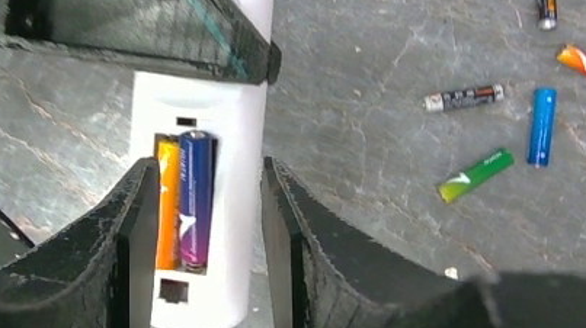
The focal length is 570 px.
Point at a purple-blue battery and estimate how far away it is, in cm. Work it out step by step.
Position in the image: (198, 144)
Endpoints: (195, 272), (197, 131)
Size in pixels = √((197 − 195)² + (272 − 131)²) = 141 px
Actual size ≈ 4.6 cm
Depth = focal length × actual size / size in pixels = 570 × 4.6 / 141 = 18.6 cm
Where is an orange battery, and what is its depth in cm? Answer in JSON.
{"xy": [570, 57], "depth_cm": 30.8}
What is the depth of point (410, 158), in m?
0.323
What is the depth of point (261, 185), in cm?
19.6
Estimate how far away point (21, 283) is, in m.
0.073
